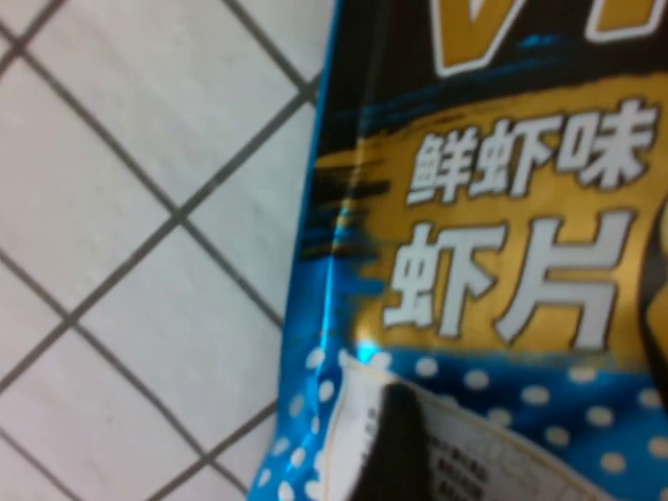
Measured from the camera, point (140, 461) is 21 cm away.
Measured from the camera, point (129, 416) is 20 cm away.
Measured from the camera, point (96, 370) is 20 cm away.
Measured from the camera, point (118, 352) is 19 cm away.
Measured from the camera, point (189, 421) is 20 cm away.
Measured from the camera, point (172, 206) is 17 cm away.
